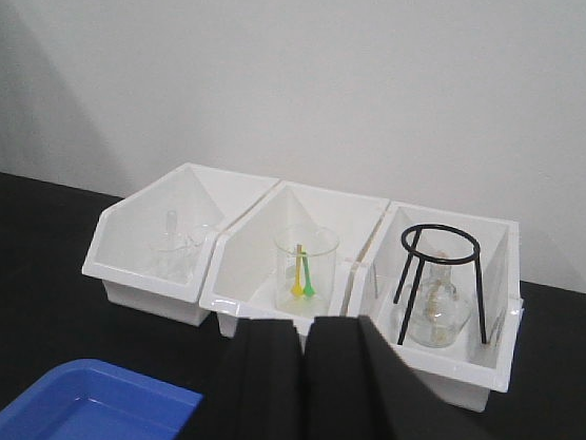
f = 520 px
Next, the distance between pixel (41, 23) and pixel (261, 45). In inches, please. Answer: 15.7 inches.
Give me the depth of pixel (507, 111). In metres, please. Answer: 0.649 metres.
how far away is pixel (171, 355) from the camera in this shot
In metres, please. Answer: 0.577 metres.
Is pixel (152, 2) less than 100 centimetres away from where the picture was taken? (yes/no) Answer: Yes.
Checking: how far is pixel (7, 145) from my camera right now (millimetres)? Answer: 1010 millimetres.
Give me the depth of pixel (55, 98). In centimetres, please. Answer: 92.1 centimetres.
